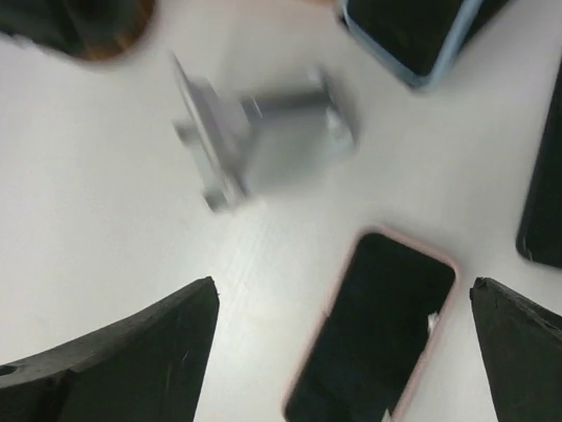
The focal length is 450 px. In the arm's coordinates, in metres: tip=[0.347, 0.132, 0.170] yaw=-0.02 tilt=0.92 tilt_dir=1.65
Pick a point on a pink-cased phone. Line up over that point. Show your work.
Pink-cased phone: at (391, 235)
Spot straight below the gripper: (374, 268)
Error right in the image ≈ 0.012 m
Error up in the image ≈ 0.021 m
Image right, in the arm's axes = (cos(yaw), sin(yaw)) = (cos(-0.02), sin(-0.02)) = (1.000, -0.020)
Image up, in the arm's axes = (-sin(yaw), cos(yaw)) = (0.020, 1.000)
Move = error right × image right + error up × image up = 0.012 × (1.000, -0.020) + 0.021 × (0.020, 1.000) = (0.012, 0.021) m
Target = tip + move = (0.347, 0.132) + (0.012, 0.021) = (0.359, 0.153) m
Length of the move = √(0.012² + 0.021²) = 0.024 m
Lined up to begin with (within 0.02 m)? 0.024 ≥ 0.02, so no
